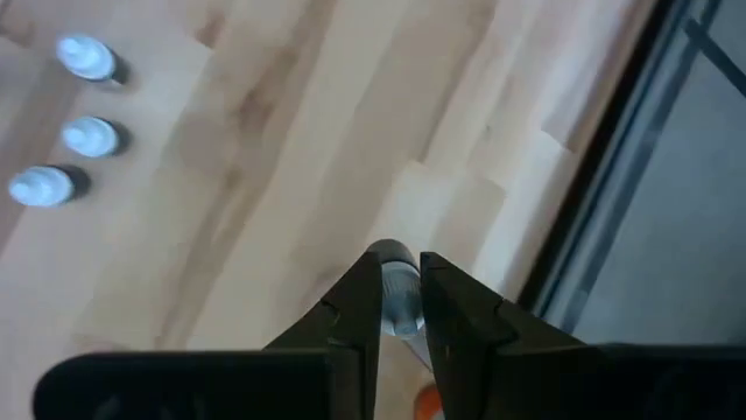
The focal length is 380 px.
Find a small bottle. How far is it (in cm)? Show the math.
Location: (89, 58)
Edges: (84, 79), (99, 42)
Apparent size = √((99 - 84)² + (79 - 42)²) = 40 px
Real size ≈ 1.7 cm
Depth = focal length × real size / apparent size = 380 × 1.7 / 40 = 16.1 cm
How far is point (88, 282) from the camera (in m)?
0.203
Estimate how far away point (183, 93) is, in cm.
20.7
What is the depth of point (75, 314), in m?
0.203
